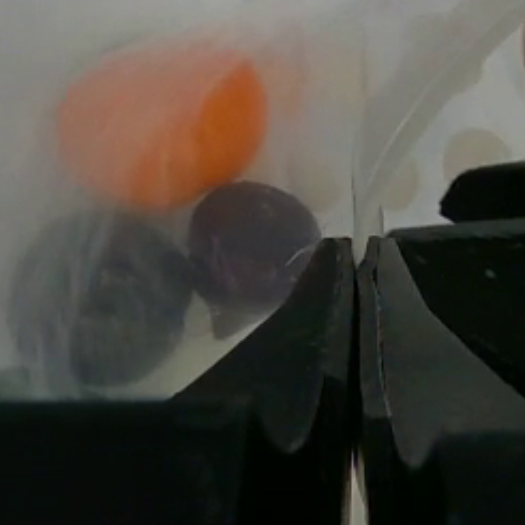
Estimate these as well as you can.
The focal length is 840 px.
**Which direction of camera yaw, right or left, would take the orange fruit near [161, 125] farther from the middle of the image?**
Right

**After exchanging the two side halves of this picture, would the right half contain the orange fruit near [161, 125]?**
Yes

